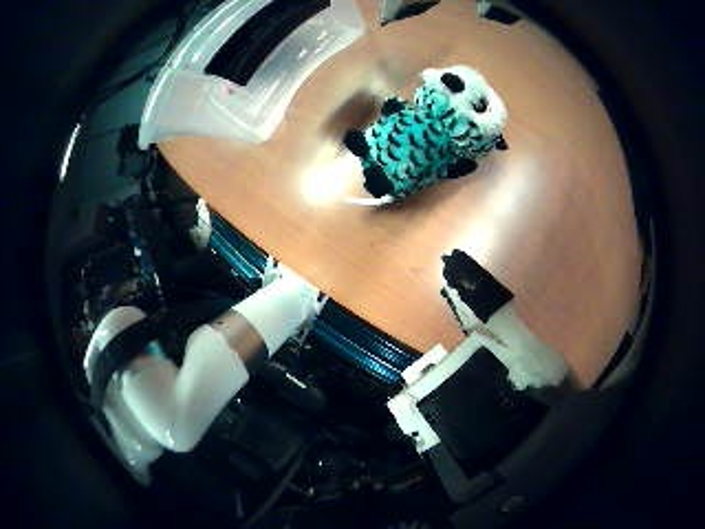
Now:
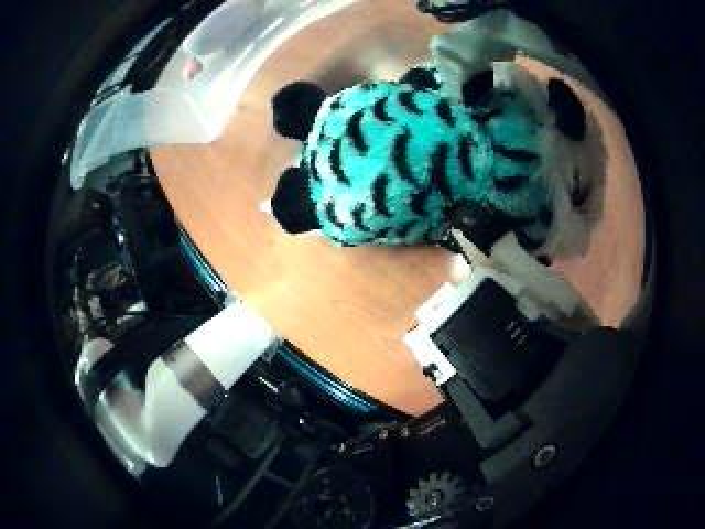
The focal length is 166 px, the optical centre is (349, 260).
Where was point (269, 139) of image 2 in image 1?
[320, 138]
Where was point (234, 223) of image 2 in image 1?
[289, 200]
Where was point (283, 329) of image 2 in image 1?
[329, 285]
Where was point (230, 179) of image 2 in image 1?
[285, 168]
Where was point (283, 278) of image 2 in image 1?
[333, 235]
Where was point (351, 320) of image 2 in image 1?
[388, 257]
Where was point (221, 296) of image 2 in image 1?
[258, 282]
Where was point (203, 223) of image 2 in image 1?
[253, 208]
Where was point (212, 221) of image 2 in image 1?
[264, 204]
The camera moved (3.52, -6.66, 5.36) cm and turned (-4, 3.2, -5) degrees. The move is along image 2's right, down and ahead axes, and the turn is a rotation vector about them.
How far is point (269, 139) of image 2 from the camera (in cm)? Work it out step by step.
In image 1: (320, 138)
Lens distortion: too large to triangulate
Estimated depth ≈ 11.1 cm
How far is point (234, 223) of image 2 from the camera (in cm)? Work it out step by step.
In image 1: (289, 200)
Lens distortion: too large to triangulate
Estimated depth ≈ 15.4 cm
